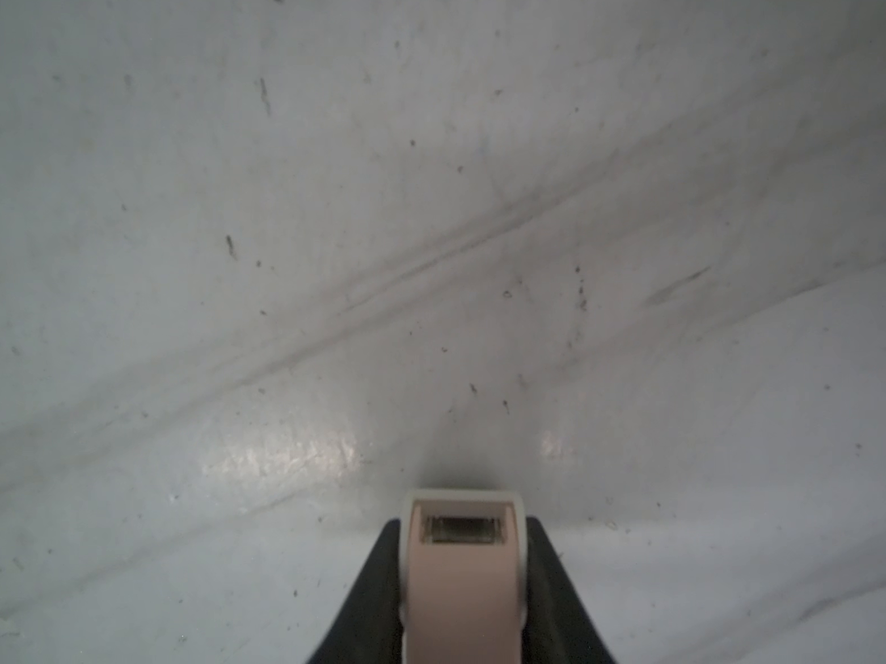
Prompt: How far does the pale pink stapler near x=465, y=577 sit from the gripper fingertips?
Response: Something like 0.017 meters.

